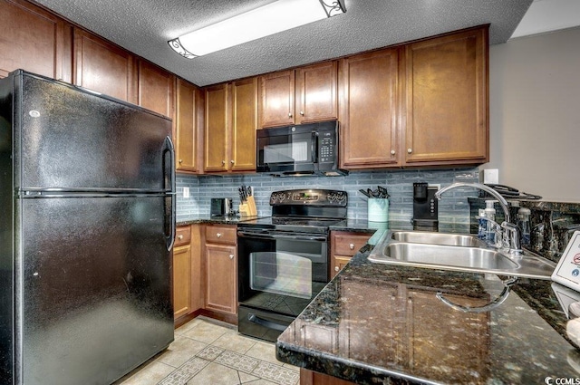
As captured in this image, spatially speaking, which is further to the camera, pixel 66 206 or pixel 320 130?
pixel 320 130

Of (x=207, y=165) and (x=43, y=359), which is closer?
(x=43, y=359)

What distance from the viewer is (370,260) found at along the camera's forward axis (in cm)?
102

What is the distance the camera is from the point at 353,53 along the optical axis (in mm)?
2168

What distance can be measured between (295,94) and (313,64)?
280 mm

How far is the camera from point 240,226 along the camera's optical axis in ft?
7.52

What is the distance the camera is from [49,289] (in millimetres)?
1283

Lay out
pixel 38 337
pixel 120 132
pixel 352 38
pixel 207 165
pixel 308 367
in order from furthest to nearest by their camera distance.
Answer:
1. pixel 207 165
2. pixel 352 38
3. pixel 120 132
4. pixel 38 337
5. pixel 308 367

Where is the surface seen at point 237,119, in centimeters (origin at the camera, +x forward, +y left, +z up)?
(263, 50, 71)

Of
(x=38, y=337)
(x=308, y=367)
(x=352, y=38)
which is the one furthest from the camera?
(x=352, y=38)

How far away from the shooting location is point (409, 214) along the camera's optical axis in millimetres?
2289

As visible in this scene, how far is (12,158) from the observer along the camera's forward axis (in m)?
1.21

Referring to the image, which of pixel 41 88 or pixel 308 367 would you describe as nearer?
pixel 308 367

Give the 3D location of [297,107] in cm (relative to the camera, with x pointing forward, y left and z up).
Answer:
(238, -7, 74)

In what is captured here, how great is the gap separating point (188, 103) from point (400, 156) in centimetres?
201

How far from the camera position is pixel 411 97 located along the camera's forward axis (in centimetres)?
200

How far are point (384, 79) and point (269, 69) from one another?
0.99 metres

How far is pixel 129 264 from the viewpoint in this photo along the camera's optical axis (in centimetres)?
164

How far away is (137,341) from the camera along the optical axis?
171cm

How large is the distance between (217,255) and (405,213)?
168 cm

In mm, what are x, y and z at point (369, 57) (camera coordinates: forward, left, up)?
(2129, -621, 1057)

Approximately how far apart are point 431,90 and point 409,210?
37.4 inches

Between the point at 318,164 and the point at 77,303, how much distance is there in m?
1.76
